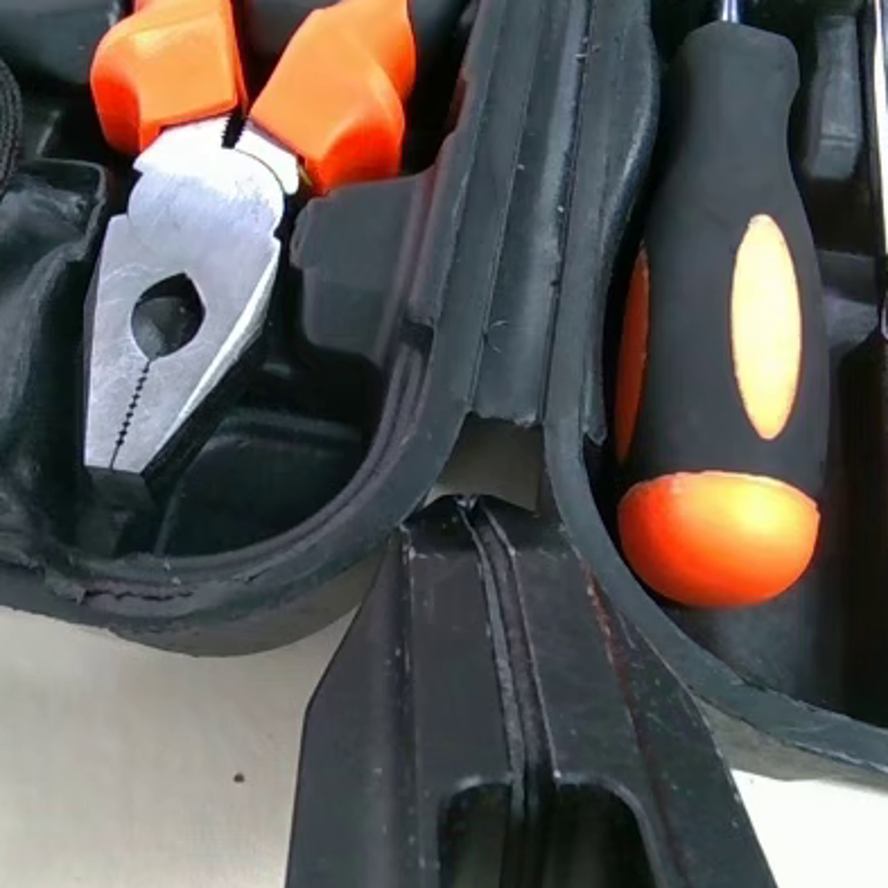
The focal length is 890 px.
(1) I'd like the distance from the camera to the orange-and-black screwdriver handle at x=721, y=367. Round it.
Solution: 10cm.
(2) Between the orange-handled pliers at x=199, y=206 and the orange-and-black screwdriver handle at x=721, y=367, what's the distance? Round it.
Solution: 7cm.
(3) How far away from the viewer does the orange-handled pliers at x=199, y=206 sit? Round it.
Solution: 11cm.
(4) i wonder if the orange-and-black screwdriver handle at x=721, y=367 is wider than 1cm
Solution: Yes.
